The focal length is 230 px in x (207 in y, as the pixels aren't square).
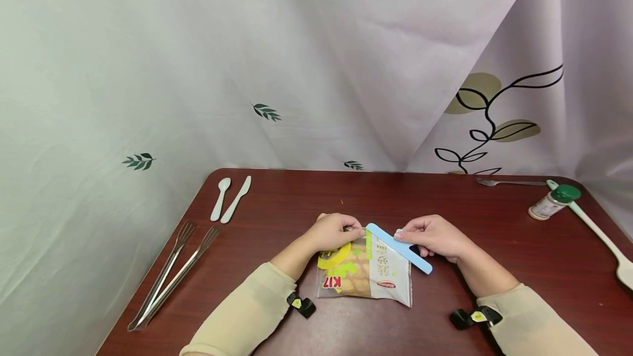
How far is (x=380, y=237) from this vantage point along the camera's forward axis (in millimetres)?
484

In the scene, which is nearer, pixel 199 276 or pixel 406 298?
pixel 406 298

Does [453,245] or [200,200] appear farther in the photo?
[200,200]

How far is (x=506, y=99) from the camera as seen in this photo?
1.380 ft

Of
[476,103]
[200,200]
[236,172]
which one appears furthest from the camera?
[236,172]

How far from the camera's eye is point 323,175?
26.35 inches

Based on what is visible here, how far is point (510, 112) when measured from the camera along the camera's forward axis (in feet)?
1.450

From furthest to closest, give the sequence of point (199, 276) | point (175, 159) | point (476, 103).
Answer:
point (175, 159) > point (199, 276) > point (476, 103)

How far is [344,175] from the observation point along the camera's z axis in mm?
660

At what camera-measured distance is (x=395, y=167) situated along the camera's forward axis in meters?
0.636

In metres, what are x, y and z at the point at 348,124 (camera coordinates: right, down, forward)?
(0.061, -0.136, 0.517)

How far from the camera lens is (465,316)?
0.375 meters

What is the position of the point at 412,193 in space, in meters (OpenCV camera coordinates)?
(0.235, 0.043, 0.588)

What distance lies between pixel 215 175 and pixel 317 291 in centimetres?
47.1

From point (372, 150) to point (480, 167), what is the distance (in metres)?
0.282

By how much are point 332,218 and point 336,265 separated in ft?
0.334

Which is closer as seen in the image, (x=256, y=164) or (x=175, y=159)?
(x=175, y=159)

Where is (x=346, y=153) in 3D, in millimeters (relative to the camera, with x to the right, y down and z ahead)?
(65, -73, 595)

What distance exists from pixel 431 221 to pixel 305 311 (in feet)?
0.999

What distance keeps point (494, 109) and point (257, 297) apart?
1.896ft

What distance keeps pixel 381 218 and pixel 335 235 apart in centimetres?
14.5

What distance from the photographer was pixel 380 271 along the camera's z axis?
427 millimetres

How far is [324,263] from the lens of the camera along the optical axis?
47.1 cm
